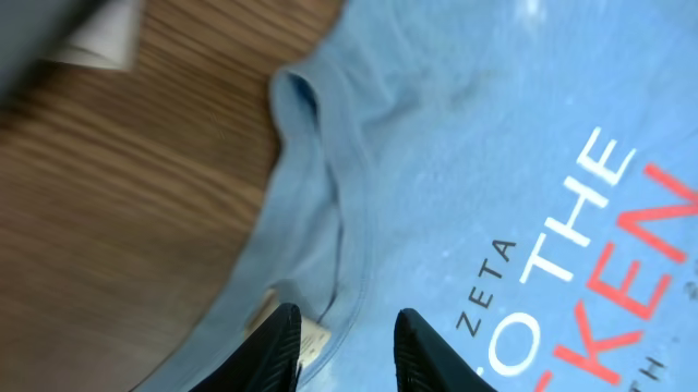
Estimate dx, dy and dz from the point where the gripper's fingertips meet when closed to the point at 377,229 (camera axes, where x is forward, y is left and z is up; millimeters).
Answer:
(95, -16, 16)

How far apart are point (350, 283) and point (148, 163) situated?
0.383ft

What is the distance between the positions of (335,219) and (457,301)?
0.086 metres

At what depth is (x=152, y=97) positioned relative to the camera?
16.4 cm

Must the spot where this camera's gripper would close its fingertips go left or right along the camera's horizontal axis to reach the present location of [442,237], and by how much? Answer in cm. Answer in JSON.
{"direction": "right", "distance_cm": 5.2}

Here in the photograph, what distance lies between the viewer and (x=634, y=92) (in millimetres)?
206

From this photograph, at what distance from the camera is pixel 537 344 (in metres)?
0.215

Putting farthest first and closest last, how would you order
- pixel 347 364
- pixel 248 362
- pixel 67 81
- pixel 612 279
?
pixel 612 279 → pixel 347 364 → pixel 67 81 → pixel 248 362

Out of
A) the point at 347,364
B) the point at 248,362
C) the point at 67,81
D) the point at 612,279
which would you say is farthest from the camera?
the point at 612,279

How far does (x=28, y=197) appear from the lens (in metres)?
0.160

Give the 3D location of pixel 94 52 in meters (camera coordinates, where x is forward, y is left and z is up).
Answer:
(0.152, 0.111, 0.062)

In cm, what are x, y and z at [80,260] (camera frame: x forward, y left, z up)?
(16.7, 12.8, -3.0)

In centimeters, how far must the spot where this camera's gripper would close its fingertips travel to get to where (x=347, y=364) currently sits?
11.7

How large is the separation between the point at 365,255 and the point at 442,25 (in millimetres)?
127

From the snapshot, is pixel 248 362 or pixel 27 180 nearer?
pixel 248 362

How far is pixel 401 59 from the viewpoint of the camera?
0.597ft

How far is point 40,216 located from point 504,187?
233 millimetres

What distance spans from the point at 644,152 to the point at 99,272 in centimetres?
30.7

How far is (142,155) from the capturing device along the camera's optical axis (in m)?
0.166

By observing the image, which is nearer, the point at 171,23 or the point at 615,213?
the point at 171,23

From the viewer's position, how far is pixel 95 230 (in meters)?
0.166

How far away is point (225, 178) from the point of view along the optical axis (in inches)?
6.84

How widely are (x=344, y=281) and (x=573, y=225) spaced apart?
140mm

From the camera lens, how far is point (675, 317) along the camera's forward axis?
230 millimetres

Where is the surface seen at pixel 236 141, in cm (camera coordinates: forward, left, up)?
(17.3, 5.6, 2.7)

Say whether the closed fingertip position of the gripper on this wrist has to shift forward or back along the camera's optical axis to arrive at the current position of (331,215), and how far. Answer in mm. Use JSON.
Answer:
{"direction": "forward", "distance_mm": 90}

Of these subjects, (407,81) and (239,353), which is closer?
(239,353)
